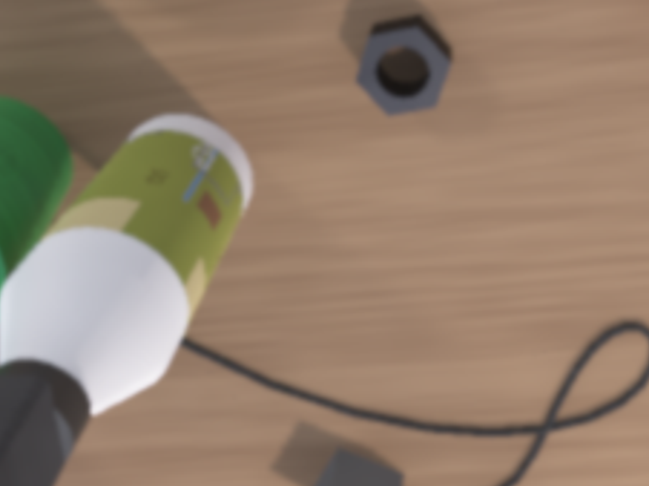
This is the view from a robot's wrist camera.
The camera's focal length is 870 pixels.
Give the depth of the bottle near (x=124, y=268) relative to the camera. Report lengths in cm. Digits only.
27.4
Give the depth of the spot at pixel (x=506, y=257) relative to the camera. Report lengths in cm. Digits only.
37.4
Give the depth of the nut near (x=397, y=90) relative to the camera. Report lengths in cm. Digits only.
33.2
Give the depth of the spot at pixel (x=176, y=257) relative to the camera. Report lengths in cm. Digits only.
29.5
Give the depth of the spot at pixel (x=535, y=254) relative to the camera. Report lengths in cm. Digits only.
37.1
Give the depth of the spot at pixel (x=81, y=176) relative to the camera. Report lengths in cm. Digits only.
38.6
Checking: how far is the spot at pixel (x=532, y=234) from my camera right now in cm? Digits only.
36.6
